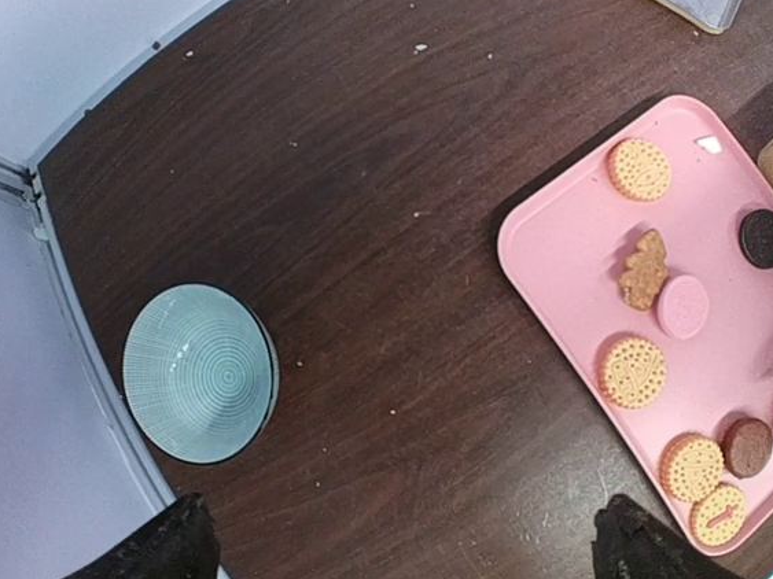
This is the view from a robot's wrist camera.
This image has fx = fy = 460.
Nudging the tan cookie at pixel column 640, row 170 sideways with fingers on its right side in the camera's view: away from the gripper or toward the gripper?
toward the gripper
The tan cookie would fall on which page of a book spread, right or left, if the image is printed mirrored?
left
